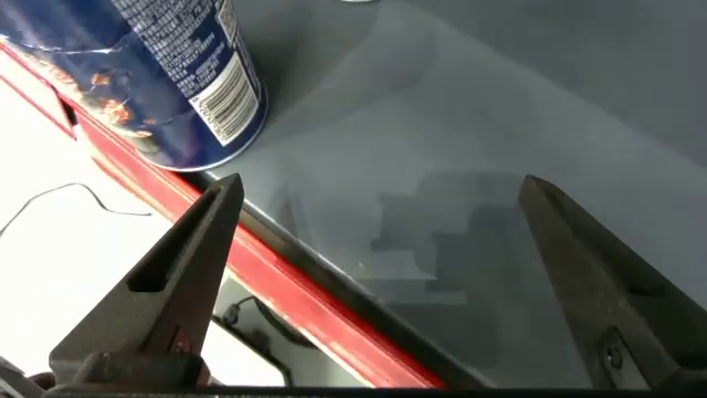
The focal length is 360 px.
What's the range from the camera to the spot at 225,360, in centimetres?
82.6 centimetres
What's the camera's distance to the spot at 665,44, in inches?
7.0 inches
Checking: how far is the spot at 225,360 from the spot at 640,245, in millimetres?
861 millimetres
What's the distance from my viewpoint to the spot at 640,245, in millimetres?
146 millimetres
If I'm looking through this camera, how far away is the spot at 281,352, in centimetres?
96.7 centimetres
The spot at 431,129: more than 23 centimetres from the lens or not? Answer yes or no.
no
